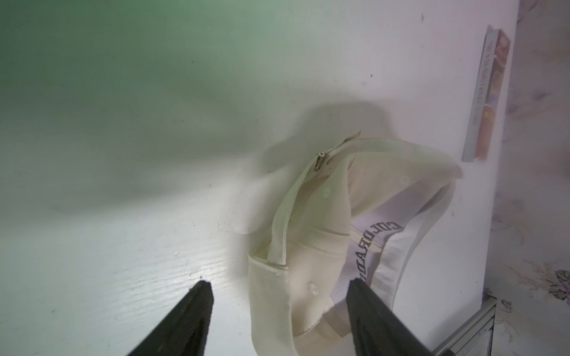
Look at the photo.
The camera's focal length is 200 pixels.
Tell me how far into the scene point (240,291) sits, measured from the camera. [inches] Just the number.
6.7
How far from the camera would you say point (222,253) is, in inches? Just the number.
6.2
Is the gap between the camera and point (237,263) smaller than 10in? (yes/no)
Yes
am i right that point (446,79) is further from camera than point (91,71)
(yes/no)
Yes
